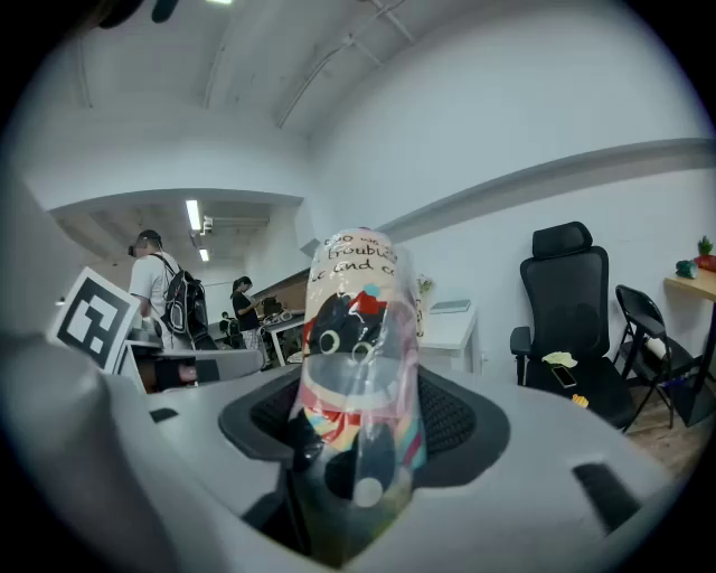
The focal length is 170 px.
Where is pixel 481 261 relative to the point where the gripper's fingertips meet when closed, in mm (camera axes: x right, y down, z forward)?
(811, -188, 843)

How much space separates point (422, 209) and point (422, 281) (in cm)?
50.8

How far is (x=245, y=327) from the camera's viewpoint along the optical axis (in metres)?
2.033

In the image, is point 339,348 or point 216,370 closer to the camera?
point 339,348

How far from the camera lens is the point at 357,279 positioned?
0.088m

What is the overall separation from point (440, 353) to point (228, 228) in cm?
478.5

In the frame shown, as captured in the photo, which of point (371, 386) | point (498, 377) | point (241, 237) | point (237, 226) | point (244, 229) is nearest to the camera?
point (371, 386)

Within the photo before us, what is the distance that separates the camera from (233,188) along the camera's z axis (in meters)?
1.207

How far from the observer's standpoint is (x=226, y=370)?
0.122m

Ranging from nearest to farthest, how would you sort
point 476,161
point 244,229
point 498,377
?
point 476,161 → point 498,377 → point 244,229

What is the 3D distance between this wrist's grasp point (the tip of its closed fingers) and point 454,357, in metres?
0.702

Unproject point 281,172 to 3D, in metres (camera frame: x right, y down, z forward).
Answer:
(-0.833, -1.183, 1.543)

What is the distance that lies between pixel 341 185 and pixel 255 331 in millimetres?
2100

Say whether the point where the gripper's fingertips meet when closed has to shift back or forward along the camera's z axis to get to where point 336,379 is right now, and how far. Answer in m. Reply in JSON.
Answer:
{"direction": "back", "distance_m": 0.039}

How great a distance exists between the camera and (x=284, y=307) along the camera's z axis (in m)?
3.520

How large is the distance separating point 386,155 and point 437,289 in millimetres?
1119

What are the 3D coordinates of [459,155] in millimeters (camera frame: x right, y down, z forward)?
(611, -770, 784)

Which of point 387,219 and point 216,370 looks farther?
point 387,219

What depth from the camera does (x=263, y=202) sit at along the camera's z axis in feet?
5.222

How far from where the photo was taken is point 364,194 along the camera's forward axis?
1.352 meters

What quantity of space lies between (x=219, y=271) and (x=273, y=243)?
3.664 meters

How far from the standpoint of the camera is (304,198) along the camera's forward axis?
1.719m

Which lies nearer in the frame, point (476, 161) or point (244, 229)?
point (476, 161)

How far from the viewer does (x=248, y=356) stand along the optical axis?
0.146 metres

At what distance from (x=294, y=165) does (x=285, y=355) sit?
7.332ft

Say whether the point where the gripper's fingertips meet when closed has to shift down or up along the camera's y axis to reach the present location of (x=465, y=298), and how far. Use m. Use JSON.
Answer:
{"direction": "down", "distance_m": 0.061}

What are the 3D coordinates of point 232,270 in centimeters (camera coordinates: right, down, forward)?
(-458.7, -42.6, 527.4)
